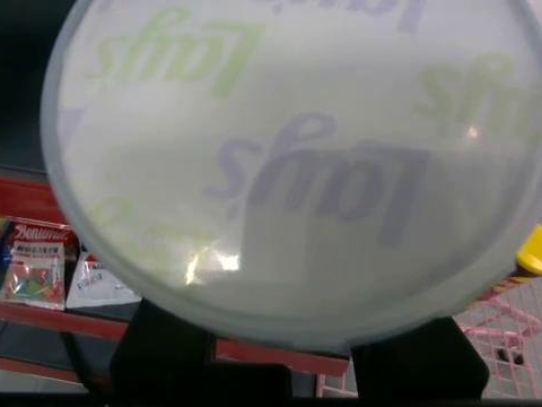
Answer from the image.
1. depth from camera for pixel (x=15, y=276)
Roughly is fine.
0.65 metres
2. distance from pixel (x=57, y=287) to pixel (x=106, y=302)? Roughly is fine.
0.10 metres
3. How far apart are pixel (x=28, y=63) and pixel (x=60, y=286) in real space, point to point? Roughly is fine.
0.43 metres
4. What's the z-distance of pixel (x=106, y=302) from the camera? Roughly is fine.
0.65 metres
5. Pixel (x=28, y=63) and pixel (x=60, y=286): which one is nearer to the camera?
pixel (x=28, y=63)
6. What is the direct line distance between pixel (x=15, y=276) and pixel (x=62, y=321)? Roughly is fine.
0.12 metres
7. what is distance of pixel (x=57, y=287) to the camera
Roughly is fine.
0.65 metres
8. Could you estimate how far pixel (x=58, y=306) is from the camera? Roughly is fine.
0.65 metres
